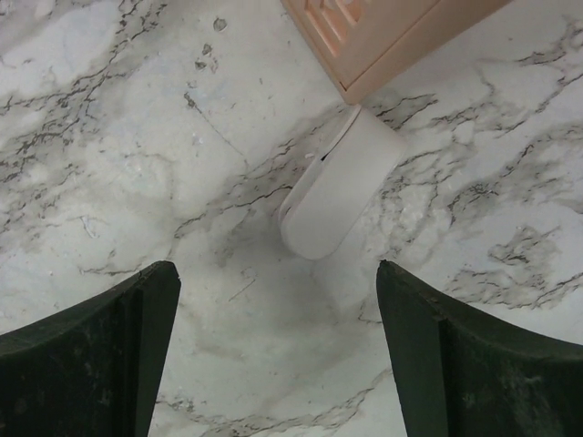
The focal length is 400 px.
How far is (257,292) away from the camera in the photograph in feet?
0.64

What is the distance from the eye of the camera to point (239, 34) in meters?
0.17

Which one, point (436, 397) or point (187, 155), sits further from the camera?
point (187, 155)

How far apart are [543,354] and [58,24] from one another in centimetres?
20.8

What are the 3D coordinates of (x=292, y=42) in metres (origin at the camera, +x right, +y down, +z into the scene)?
(0.001, -0.078, 0.174)

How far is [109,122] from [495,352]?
175mm

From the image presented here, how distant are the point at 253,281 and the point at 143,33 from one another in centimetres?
12.3

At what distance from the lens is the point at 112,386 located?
9.4cm

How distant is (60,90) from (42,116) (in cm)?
1.5

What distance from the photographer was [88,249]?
18.9cm

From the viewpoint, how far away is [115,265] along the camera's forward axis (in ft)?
0.62

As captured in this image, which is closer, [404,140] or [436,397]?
[436,397]

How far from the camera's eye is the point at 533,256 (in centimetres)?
19.4

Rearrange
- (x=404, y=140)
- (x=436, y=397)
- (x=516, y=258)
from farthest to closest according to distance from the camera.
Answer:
(x=516, y=258) → (x=404, y=140) → (x=436, y=397)

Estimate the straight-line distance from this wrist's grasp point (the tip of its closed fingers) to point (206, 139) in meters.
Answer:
0.07

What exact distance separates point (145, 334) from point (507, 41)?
19.0 cm

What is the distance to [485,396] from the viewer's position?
6.6 centimetres

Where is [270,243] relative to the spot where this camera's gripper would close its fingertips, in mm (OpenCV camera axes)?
(-5, -8, 41)

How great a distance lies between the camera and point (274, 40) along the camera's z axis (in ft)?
0.57

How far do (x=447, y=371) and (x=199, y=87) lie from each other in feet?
0.49

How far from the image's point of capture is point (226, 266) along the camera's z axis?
19.2cm

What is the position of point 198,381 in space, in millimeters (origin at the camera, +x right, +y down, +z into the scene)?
(-48, 84, 203)

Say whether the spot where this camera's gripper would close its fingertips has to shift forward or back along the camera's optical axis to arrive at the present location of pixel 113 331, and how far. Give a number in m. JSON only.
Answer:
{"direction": "back", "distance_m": 0.054}

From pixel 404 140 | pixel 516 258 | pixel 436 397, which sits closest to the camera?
pixel 436 397

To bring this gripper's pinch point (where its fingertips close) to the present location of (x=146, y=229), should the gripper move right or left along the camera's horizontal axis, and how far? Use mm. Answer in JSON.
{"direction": "left", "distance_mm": 63}

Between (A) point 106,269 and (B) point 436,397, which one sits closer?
(B) point 436,397

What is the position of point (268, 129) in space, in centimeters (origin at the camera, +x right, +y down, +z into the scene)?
(-1.1, -4.0, 18.1)
